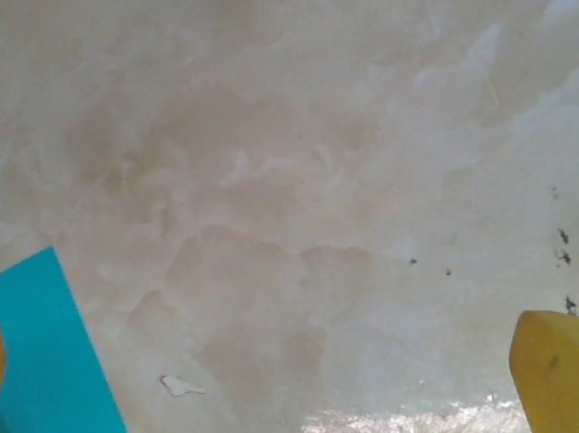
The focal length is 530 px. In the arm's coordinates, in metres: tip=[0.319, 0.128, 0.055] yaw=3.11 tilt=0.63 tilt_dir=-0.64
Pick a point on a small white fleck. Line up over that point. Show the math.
Small white fleck: at (180, 388)
Going straight down, the gripper lands at: (348, 263)
Gap right in the image ≈ -0.054 m
Gap up in the image ≈ -0.051 m
Image right, in the arm's axes = (cos(yaw), sin(yaw)) = (cos(3.11), sin(3.11)) = (-1.000, 0.032)
Image up, in the arm's axes = (-sin(yaw), cos(yaw)) = (-0.032, -1.000)
Move = gap right × image right + gap up × image up = -0.054 × (-1.000, 0.032) + (-0.051) × (-0.032, -1.000) = (0.056, 0.049) m
New position = tip + move = (0.319, 0.128) + (0.056, 0.049) = (0.375, 0.177) m
Distance to move = √(0.056² + 0.049²) = 0.074 m
Lined up before moving (within 0.02 m)? 0.074 ≥ 0.02, so no
